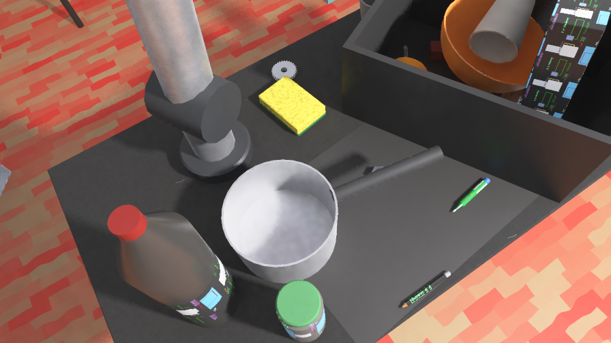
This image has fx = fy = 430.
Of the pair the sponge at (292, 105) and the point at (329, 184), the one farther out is the sponge at (292, 105).
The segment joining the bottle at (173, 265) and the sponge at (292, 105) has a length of 441 millimeters.
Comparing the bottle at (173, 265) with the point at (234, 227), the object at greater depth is the point at (234, 227).
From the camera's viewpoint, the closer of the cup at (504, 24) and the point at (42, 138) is the cup at (504, 24).
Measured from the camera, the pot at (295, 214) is 716 millimeters away.
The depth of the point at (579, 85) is 807 millimeters.
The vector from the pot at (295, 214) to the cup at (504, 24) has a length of 455 millimeters.
